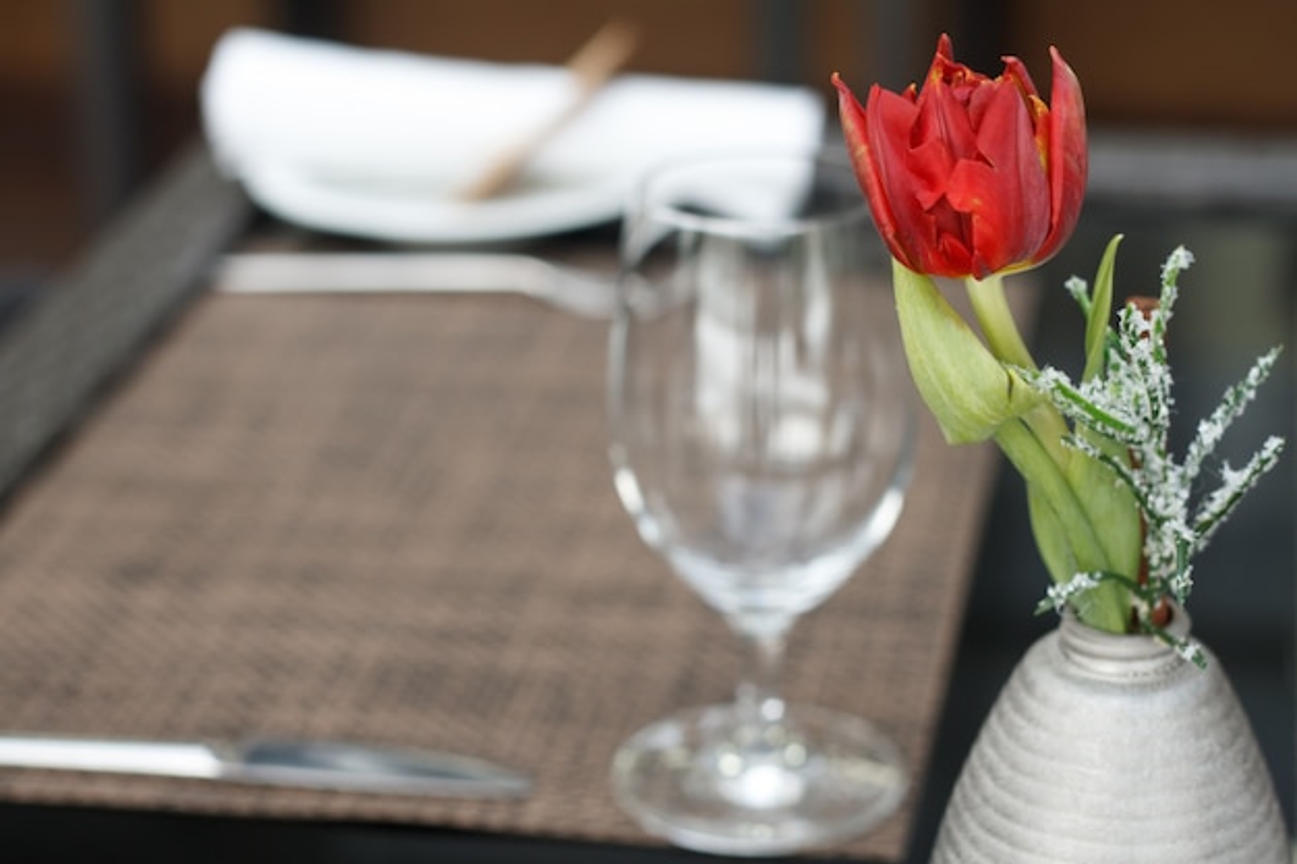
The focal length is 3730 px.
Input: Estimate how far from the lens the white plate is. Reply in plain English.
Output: Its depth is about 52.2 inches.
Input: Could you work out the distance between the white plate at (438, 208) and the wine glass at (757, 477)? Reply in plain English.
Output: Roughly 14.1 inches.
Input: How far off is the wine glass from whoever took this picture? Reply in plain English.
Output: Roughly 39.2 inches.
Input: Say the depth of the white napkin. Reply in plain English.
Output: Its depth is about 54.2 inches.
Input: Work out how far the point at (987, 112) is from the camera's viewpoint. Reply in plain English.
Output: It's about 31.5 inches away.
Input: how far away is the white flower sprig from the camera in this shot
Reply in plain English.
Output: Maybe 32.2 inches.
